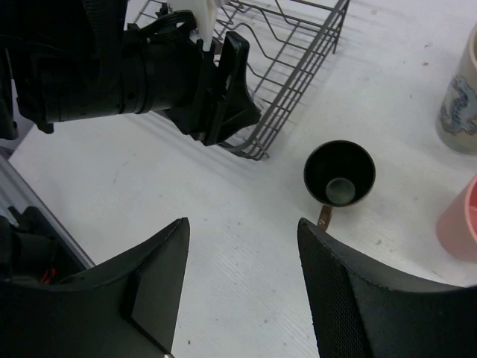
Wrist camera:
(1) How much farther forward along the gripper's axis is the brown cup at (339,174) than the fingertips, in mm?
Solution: 150 millimeters forward.
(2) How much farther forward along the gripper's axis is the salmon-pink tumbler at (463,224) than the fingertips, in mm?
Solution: 30 millimeters forward.
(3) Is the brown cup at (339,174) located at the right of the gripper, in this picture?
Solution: yep
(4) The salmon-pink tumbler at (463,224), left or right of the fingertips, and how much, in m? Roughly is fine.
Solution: About 0.16 meters to the right.
